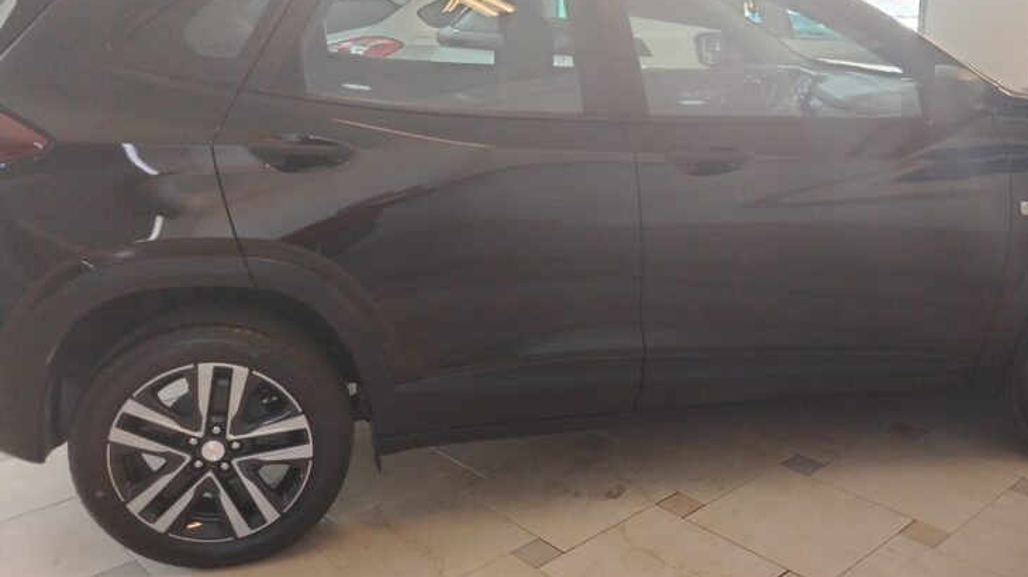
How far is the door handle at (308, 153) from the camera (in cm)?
231.6
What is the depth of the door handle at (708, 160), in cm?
252.2
